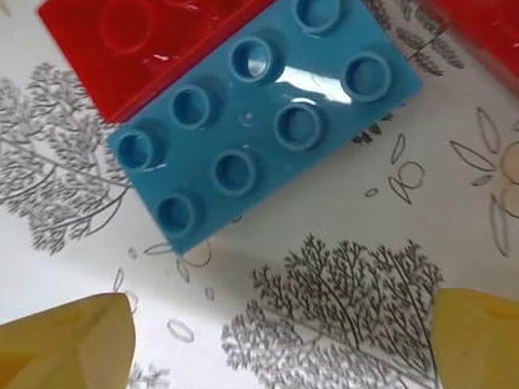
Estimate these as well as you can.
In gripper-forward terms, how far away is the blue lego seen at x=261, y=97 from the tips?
2.2 centimeters
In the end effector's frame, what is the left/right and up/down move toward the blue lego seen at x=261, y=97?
0.4 centimeters left and 3.6 centimeters up
